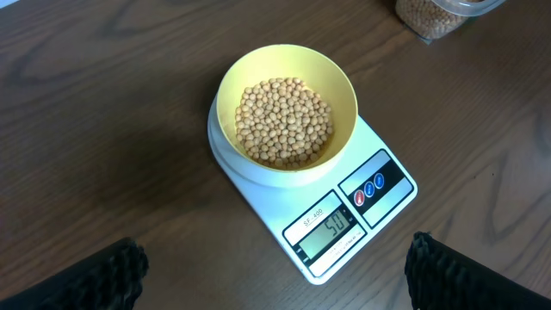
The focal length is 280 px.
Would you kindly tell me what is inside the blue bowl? The bowl is yellow; it holds round beige beans.
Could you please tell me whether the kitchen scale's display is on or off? It's on.
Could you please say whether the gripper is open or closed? The gripper is open, with its two fingers wide apart.
Find the distance between the point at x=157, y=220 and the camera. 10.8 inches
How far away does the point at x=407, y=128 sit from the point where this was shot? 13.1 inches
